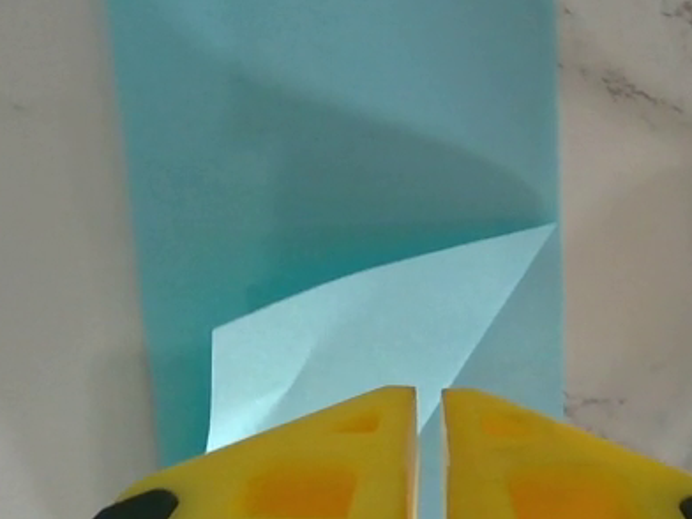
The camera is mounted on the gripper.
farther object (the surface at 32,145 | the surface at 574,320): surface at 574,320
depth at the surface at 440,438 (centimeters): 16.0
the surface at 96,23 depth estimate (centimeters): 11.5
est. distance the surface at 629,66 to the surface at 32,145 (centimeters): 13.6
